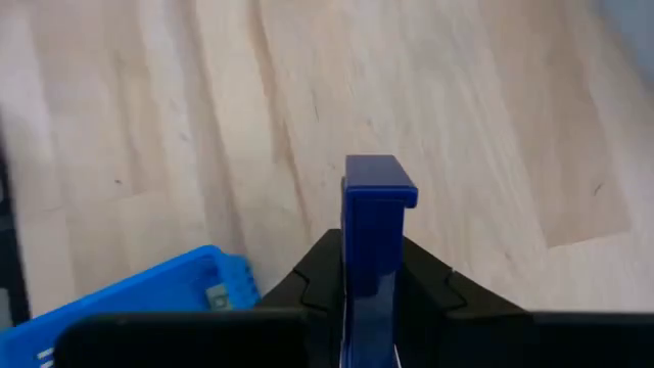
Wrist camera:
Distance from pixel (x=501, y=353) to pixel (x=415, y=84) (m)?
Approx. 0.196 metres.
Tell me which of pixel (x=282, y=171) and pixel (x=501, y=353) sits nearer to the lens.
Pixel (x=501, y=353).
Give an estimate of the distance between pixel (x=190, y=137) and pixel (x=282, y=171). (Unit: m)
Approx. 0.074 metres.
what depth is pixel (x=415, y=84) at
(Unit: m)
Approx. 0.213 metres.
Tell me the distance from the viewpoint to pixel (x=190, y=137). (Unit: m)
Approx. 0.238 metres.
